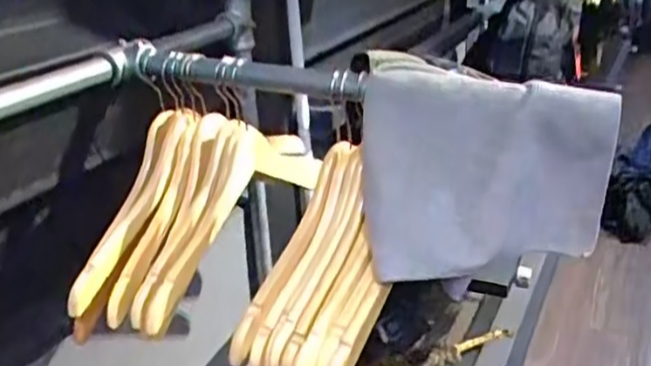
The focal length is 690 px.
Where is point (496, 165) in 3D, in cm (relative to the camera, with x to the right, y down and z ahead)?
(15.3, -1.6, 61.6)

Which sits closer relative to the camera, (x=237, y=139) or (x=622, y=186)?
(x=237, y=139)

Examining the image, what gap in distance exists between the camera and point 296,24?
124.8 centimetres

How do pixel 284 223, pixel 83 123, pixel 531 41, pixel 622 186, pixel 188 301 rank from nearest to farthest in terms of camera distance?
1. pixel 83 123
2. pixel 188 301
3. pixel 284 223
4. pixel 531 41
5. pixel 622 186

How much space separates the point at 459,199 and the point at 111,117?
45.7cm

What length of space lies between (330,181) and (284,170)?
0.468ft

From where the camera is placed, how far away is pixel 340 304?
633mm

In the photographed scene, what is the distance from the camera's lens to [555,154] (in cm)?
63.9

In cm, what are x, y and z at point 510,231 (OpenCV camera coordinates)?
(17.5, 4.6, 64.7)

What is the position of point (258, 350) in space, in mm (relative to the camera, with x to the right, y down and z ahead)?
(-66, 165, 674)

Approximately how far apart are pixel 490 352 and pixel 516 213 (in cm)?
104.2

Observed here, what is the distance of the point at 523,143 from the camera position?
2.029ft

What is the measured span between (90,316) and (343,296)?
28.8cm

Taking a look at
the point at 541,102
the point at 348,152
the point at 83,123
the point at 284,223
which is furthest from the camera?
the point at 284,223

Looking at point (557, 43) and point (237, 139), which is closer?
point (237, 139)

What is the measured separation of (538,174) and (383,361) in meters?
0.941

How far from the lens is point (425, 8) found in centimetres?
147.0

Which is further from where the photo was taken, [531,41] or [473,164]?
[531,41]

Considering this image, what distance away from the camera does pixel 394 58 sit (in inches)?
51.46

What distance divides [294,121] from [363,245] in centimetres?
64.4

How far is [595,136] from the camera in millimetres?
625

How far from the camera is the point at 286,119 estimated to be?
3.970ft

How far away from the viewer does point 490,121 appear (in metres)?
0.616
